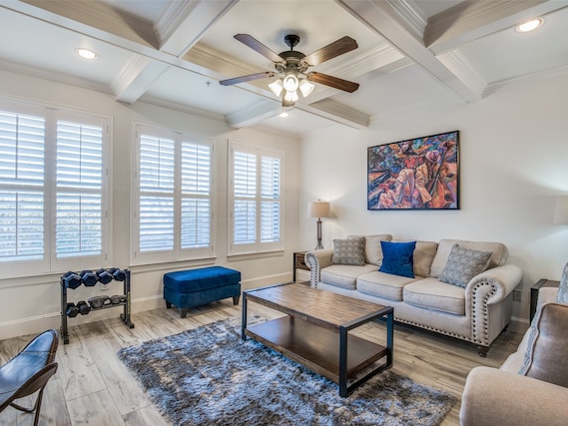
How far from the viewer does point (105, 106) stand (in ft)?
12.2

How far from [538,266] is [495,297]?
3.42 ft

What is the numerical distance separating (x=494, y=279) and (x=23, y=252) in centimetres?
452

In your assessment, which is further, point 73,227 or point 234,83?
point 73,227

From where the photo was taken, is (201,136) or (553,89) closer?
(553,89)

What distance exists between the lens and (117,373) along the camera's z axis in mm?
2494

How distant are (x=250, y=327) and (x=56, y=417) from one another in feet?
5.23

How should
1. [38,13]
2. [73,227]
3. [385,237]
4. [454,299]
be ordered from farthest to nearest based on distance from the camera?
[385,237], [73,227], [454,299], [38,13]

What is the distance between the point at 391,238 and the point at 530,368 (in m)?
3.16

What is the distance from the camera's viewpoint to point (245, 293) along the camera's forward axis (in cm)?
307

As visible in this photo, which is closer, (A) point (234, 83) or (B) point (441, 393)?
(B) point (441, 393)

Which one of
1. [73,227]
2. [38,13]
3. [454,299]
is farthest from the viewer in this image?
[73,227]

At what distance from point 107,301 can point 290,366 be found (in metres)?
2.19

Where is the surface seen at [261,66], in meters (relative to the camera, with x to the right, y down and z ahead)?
(-0.23, -1.47, 3.08)

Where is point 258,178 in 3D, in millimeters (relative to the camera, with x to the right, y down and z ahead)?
(-432, -590, 5173)

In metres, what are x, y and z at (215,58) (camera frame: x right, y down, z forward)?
(-0.63, -1.42, 2.83)

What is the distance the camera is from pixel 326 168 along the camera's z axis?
5338 millimetres

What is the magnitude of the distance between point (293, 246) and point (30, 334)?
384 centimetres

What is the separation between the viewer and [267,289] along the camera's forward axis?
3161 mm

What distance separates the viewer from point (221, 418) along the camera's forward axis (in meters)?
1.93

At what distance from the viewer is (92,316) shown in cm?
364

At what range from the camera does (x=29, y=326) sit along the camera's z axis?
329 cm

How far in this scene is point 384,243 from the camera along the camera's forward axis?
385cm
